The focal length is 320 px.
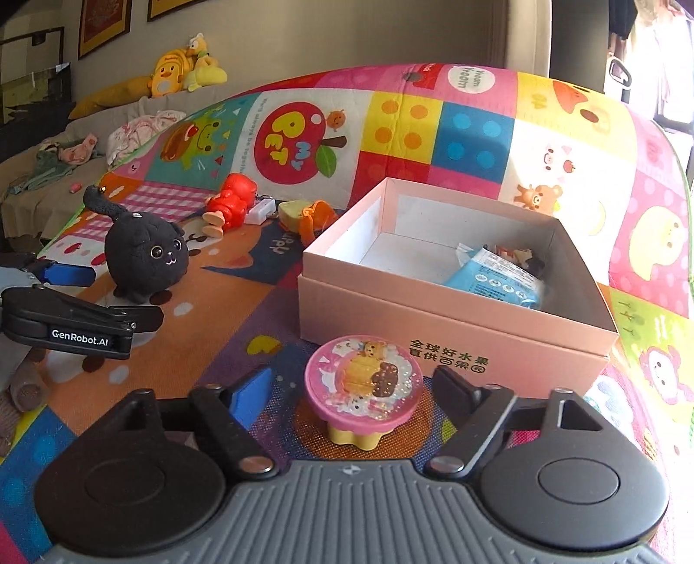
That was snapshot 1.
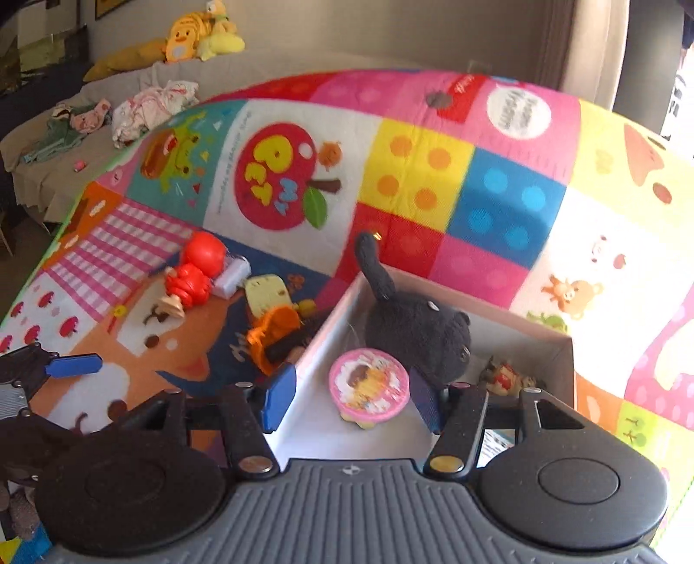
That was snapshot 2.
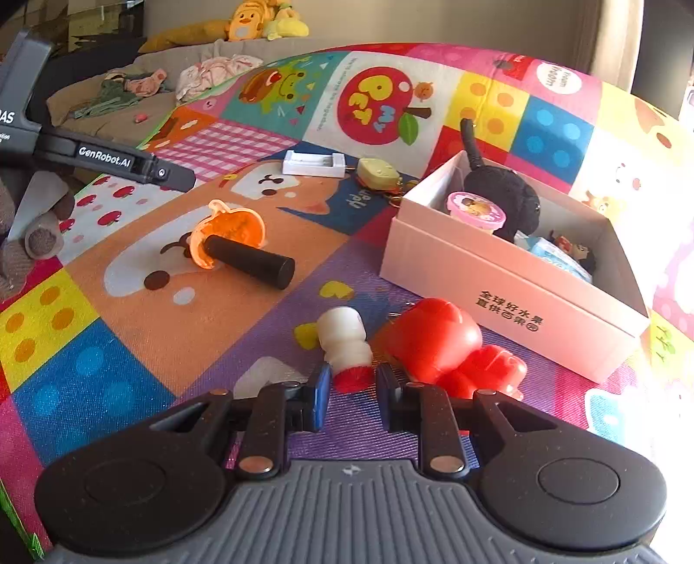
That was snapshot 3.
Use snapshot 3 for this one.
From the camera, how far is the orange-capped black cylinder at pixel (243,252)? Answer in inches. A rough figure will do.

8 inches.

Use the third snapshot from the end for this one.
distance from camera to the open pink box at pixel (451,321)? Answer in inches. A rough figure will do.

7 inches.

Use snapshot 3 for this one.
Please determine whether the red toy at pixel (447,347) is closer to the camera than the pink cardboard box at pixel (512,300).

Yes.

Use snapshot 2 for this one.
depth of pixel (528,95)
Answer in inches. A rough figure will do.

10 inches.

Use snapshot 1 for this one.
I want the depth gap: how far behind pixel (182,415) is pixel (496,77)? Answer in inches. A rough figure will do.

11 inches.

